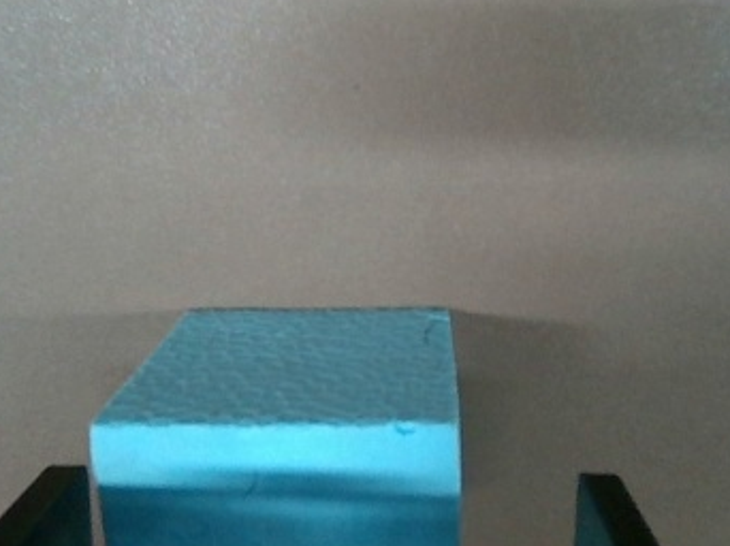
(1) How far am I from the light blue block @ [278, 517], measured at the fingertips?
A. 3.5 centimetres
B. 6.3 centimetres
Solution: A
